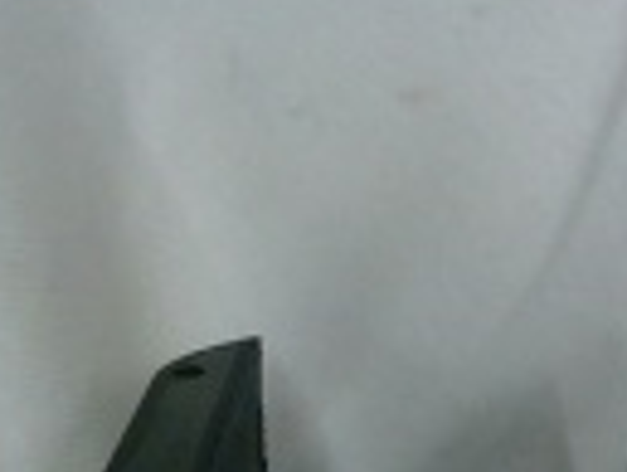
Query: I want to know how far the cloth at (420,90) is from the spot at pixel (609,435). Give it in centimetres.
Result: 5.1 centimetres
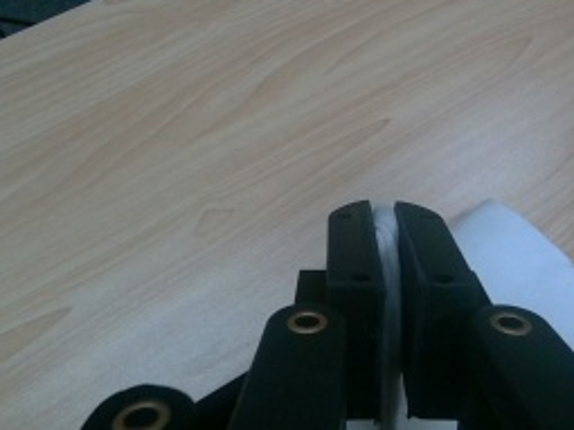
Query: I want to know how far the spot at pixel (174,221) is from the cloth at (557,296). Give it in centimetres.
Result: 17.0 centimetres
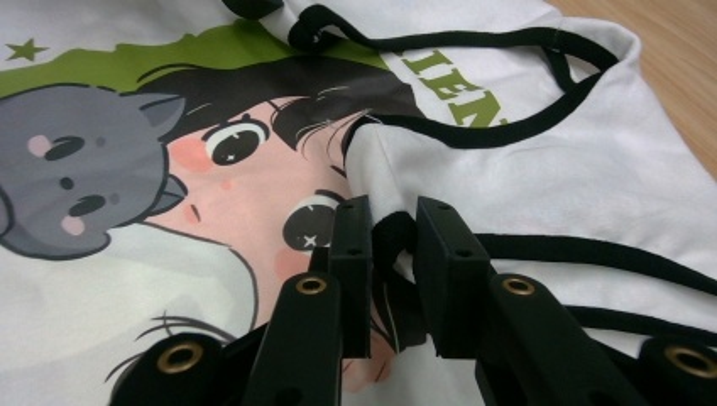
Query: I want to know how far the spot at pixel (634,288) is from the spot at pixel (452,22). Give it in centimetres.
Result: 15.0 centimetres
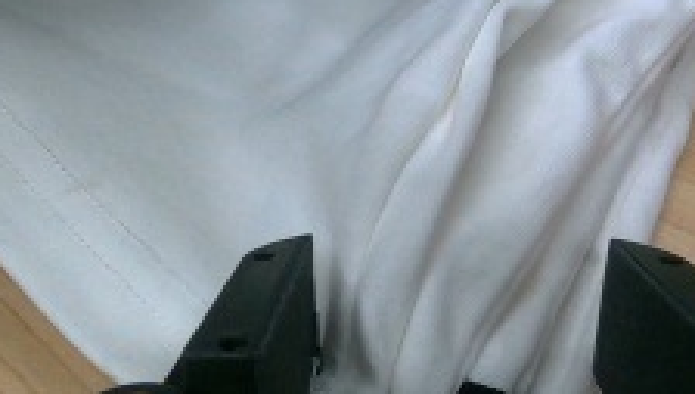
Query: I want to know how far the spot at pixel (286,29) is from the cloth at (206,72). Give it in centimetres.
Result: 2.3 centimetres
